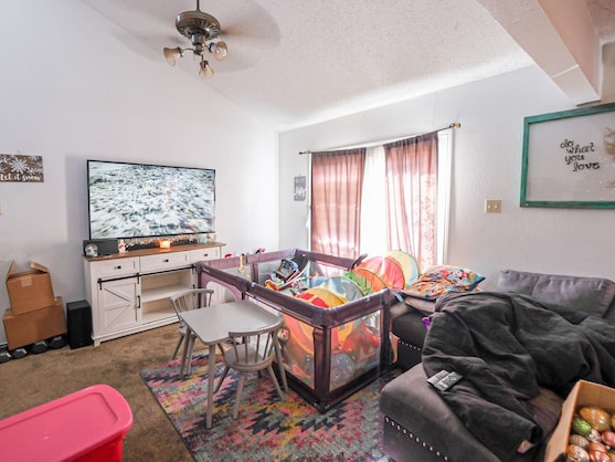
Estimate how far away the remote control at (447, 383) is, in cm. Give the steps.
Opposite edges: (439, 391), (458, 373)
Real span across the view ≈ 11.6 cm
Apparent span = √((458 - 439)² + (391 - 373)²) = 26 px
Focal length ≈ 300 px
Distance from the camera = focal length · real span / apparent span = 300 · 11.6 / 26 = 133.8 cm
